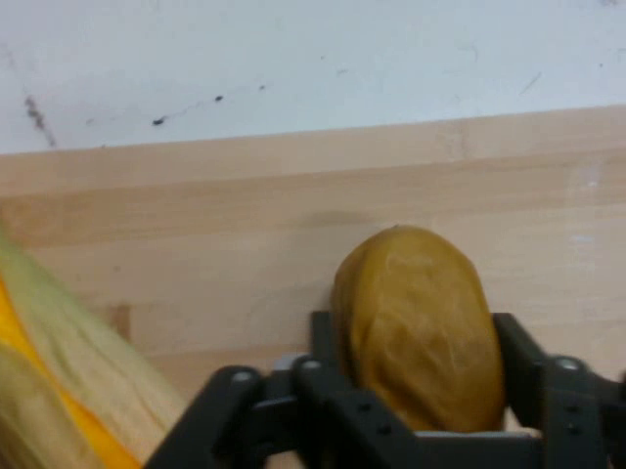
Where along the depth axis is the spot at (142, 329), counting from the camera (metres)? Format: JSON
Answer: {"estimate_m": 0.254}
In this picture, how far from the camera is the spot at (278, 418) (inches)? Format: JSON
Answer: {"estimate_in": 5.2}
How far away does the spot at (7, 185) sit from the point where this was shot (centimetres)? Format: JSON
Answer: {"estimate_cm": 27.8}
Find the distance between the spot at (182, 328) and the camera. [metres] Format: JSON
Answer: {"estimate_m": 0.254}
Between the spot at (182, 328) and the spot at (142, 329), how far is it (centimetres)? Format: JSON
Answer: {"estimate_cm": 1.7}
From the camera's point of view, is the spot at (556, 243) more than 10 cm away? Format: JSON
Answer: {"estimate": true}
